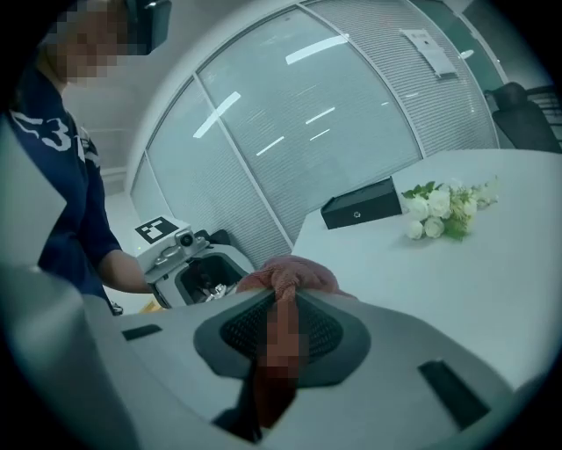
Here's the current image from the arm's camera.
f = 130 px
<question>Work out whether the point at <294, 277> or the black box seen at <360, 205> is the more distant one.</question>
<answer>black box seen at <360, 205></answer>
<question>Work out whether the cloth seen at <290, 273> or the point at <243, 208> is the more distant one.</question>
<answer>point at <243, 208></answer>
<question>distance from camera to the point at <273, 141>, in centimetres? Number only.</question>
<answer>78.6</answer>
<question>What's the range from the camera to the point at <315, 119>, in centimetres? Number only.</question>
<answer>68.0</answer>
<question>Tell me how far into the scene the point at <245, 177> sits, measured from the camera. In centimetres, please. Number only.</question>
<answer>91.0</answer>
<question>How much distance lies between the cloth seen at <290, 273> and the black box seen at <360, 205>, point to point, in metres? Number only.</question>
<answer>0.342</answer>
